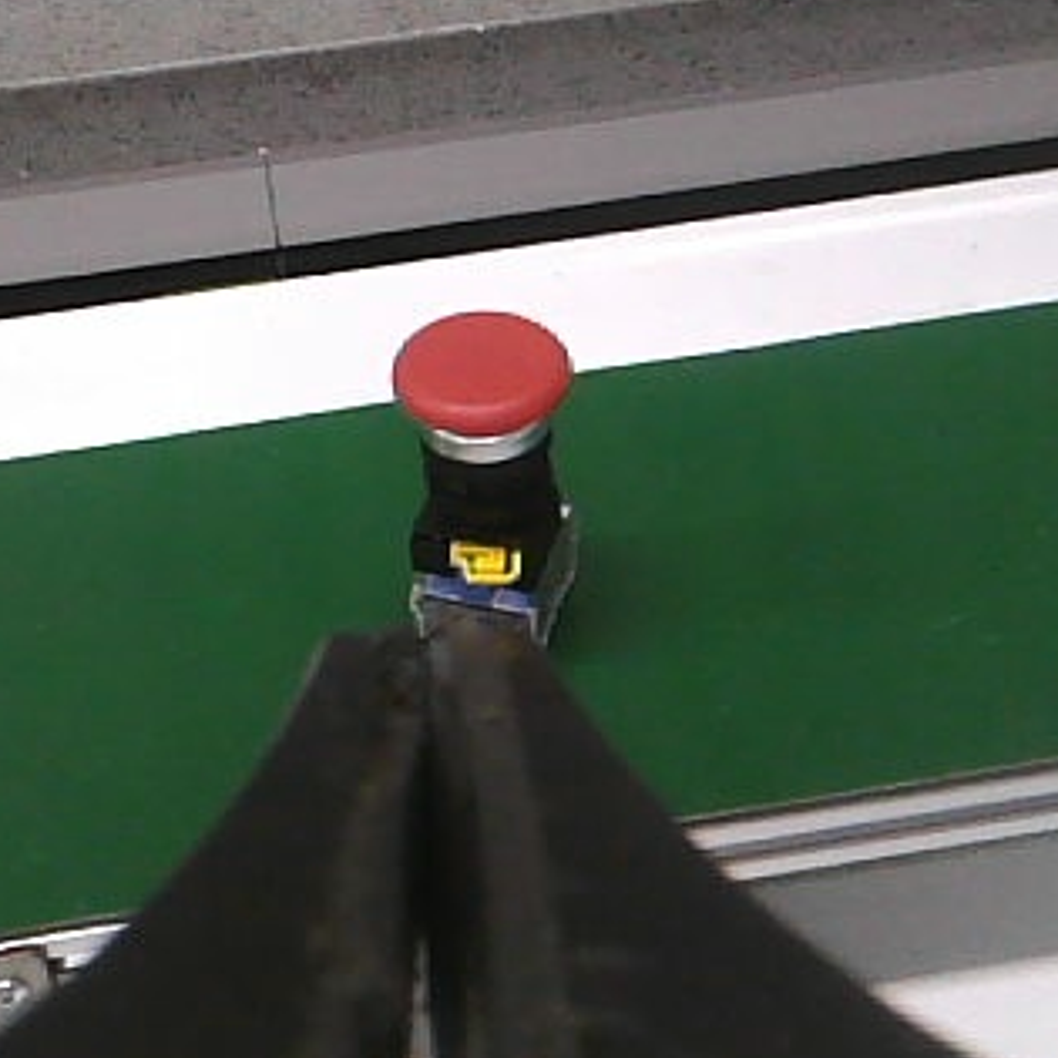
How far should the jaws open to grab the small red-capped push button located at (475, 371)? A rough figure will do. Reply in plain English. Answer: The span of the small red-capped push button located at (475, 371) from edge to edge is 36 millimetres.
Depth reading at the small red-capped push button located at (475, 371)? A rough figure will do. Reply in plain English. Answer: The camera depth at the small red-capped push button located at (475, 371) is 337 millimetres.
